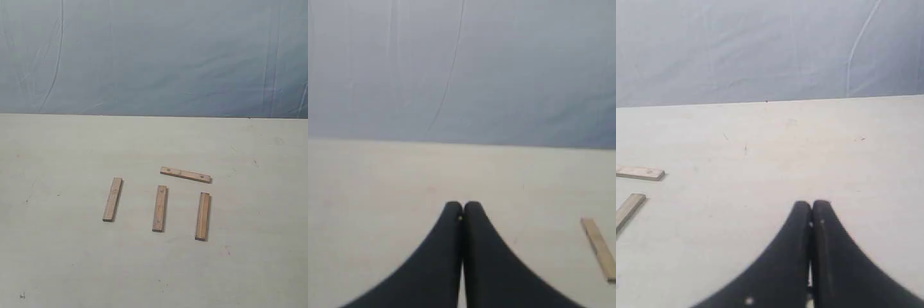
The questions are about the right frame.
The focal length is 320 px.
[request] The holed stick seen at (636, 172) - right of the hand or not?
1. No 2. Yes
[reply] 1.
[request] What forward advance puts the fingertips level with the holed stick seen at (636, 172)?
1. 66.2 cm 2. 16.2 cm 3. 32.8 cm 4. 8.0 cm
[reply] 3.
